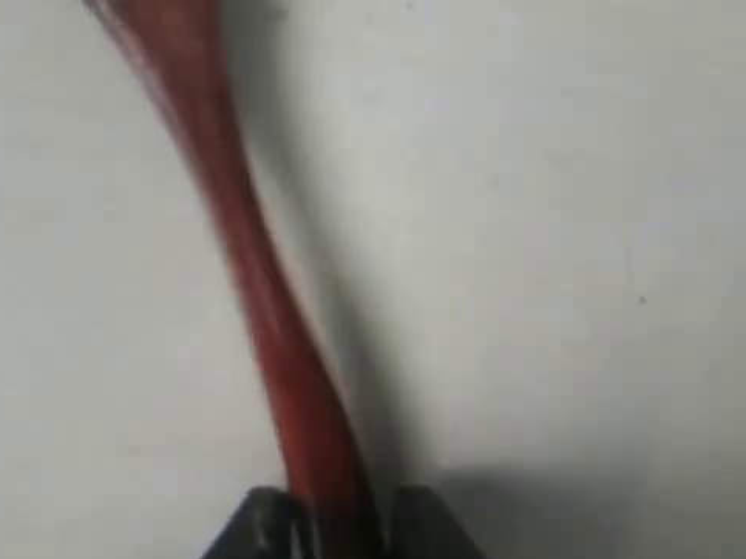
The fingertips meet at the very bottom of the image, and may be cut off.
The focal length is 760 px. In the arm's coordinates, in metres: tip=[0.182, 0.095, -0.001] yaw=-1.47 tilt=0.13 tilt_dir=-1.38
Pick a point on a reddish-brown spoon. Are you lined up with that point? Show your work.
Reddish-brown spoon: pixel (170, 37)
Spot straight below the gripper: (344, 541)
Error right in the picture ≈ -0.025 m
Error up in the picture ≈ 0.073 m
Picture right, in the arm's axes = (cos(yaw), sin(yaw)) = (cos(-1.47), sin(-1.47)) = (0.101, -0.995)
Picture up, in the arm's axes = (-sin(yaw), cos(yaw)) = (0.995, 0.101)
Move = error right · picture right + error up · picture up = -0.025 · (0.101, -0.995) + 0.073 · (0.995, 0.101) = (0.070, 0.032) m
New position = tip + move = (0.182, 0.095) + (0.070, 0.032) = (0.252, 0.127) m
Distance to move = √(0.070² + 0.032²) = 0.077 m
Lined up (within 0.02 m)? 0.077 ≥ 0.02, so no
